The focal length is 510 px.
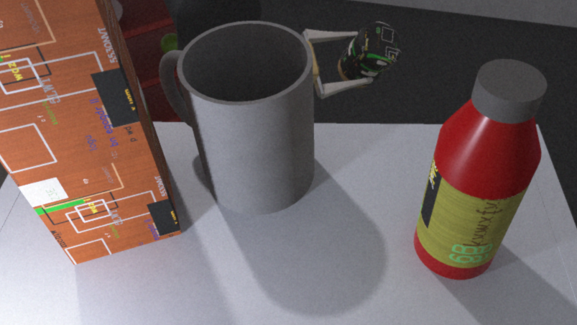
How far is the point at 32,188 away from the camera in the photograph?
0.28m

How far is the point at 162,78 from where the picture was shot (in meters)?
0.36

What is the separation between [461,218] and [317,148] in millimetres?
147

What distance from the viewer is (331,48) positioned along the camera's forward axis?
8.942ft

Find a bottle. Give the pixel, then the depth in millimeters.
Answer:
(481, 170), 243 millimeters

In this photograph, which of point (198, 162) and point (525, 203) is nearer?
point (525, 203)

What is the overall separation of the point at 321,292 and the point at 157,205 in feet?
0.38

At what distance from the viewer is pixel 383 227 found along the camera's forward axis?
344 millimetres

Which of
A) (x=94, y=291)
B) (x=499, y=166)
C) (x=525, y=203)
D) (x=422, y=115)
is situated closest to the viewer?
(x=499, y=166)

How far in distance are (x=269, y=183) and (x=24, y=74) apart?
156 mm

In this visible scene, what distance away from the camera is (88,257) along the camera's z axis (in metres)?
0.34

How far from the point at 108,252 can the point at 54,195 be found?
66 mm

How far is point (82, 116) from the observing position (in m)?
0.26

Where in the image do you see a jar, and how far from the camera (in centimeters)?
[370,53], 79.0 centimeters

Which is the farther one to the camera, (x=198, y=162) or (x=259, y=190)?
(x=198, y=162)

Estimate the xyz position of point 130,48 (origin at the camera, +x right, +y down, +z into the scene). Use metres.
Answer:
(-0.557, -0.402, 1.817)

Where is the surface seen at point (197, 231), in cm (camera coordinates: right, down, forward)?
(-6.2, 4.7, 34.9)

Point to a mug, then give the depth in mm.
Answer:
(251, 135), 296 mm

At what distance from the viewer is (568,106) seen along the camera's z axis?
2.35 metres

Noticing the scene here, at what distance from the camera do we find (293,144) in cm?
31.7
